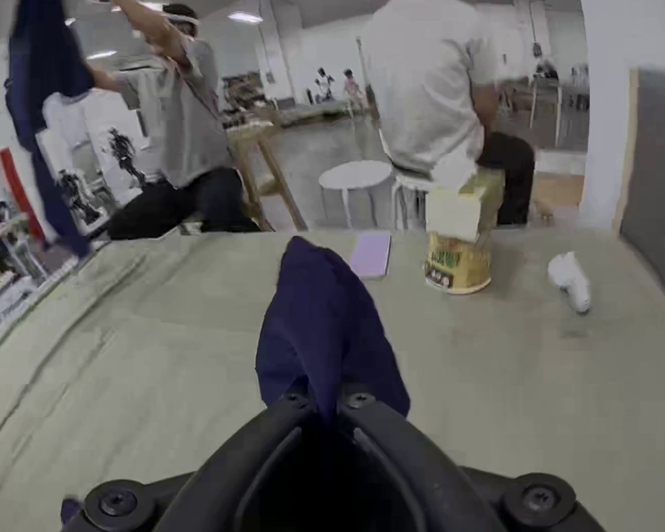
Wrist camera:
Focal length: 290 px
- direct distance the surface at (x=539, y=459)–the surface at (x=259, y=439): 33 cm.
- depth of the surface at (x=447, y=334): 41 cm.
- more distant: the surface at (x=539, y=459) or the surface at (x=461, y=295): The surface at (x=461, y=295).
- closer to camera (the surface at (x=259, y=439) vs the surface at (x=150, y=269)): The surface at (x=259, y=439).
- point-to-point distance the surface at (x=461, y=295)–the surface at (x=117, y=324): 75 cm.
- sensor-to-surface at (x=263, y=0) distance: 603 cm.
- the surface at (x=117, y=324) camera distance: 58 cm.
